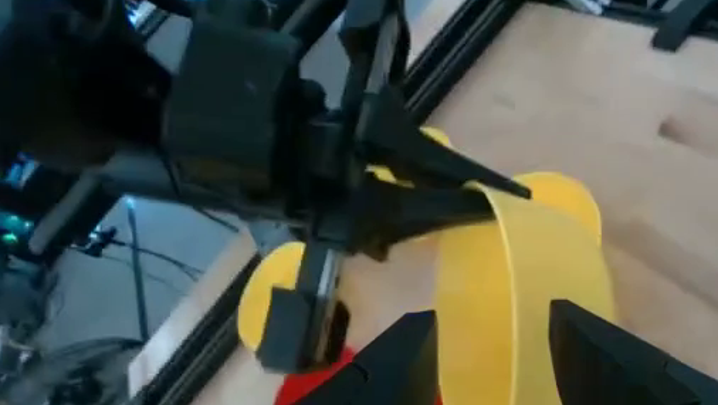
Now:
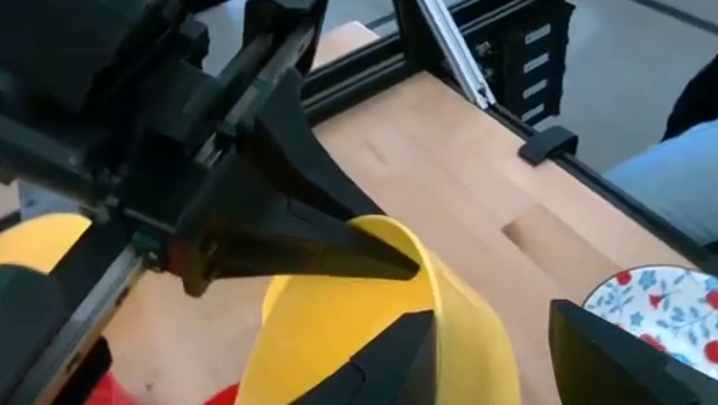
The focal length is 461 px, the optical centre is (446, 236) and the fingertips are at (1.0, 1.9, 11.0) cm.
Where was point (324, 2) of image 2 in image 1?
out of view
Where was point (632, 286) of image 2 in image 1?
out of view
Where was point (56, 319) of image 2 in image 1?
[307, 309]
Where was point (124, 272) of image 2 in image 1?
[332, 265]
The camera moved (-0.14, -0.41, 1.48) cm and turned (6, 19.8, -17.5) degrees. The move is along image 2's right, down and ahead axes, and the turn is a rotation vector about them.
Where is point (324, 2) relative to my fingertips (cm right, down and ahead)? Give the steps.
Match in image 1: out of view, so can't triangulate
Depth by eye ~ 18.6 cm
Right of the camera = (x - centre x) * depth / focal length = (324 - 446) * 18.6 / 461 = -4.9 cm
Down from the camera = (y - centre y) * depth / focal length = (2 - 236) * 18.6 / 461 = -9.4 cm
Offset = (right, down, depth) - fingertips = (-4.9, -9.4, 18.6) - (1.0, 1.9, 11.0) = (-5.9, -11.3, 7.6) cm
Is that point where the fingertips would close? no
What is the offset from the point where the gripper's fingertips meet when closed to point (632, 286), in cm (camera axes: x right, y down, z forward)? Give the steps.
Match in image 1: out of view, so can't triangulate
Depth by eye ~ 29.7 cm
Right of the camera = (x - centre x) * depth / focal length = (632 - 446) * 29.7 / 461 = 12.0 cm
Down from the camera = (y - centre y) * depth / focal length = (286 - 236) * 29.7 / 461 = 3.2 cm
Offset = (right, down, depth) - fingertips = (12.0, 3.2, 29.7) - (1.0, 1.9, 11.0) = (11.0, 1.3, 18.7) cm
Is that point where the fingertips would close? no
